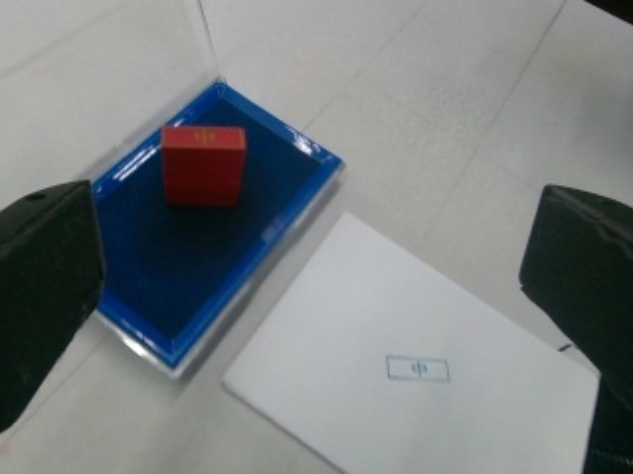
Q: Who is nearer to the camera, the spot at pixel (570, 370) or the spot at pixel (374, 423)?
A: The spot at pixel (374, 423)
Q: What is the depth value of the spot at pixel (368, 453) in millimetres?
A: Approximately 176 mm
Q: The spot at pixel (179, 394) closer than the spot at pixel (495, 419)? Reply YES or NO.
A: YES
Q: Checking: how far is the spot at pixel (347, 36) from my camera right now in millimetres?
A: Approximately 304 mm
